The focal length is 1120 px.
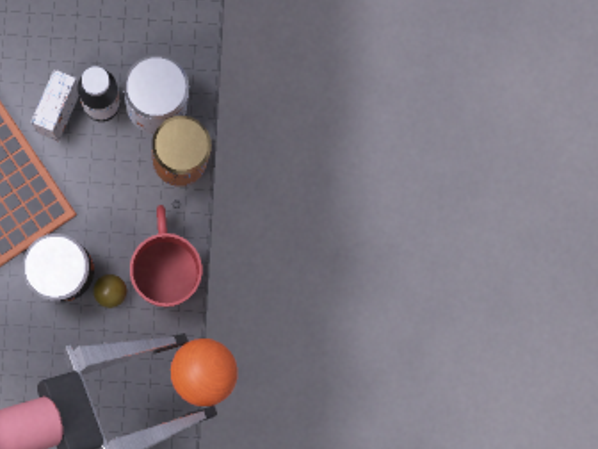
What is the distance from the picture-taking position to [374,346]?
2214 mm

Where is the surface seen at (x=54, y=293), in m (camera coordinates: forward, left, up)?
(1.213, 0.268, -0.076)

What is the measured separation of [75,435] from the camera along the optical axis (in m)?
1.02

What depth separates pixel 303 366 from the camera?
86.37 inches

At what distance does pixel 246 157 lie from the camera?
87.17 inches

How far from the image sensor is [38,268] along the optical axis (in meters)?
1.21

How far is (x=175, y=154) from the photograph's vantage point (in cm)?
123.1

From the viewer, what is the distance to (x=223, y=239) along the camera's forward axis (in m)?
2.19

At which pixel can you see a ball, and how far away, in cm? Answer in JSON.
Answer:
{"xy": [109, 291], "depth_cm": 129.0}

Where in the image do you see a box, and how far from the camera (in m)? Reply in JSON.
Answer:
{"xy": [56, 106], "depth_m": 1.260}

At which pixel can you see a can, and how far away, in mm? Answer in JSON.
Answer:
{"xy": [57, 268], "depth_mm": 1216}

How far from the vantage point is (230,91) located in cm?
222.1
